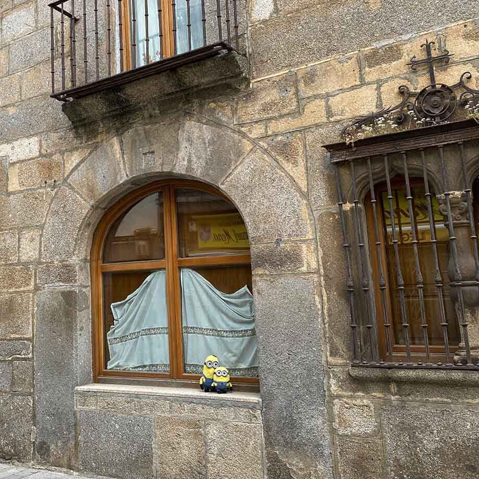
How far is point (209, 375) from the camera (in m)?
4.723
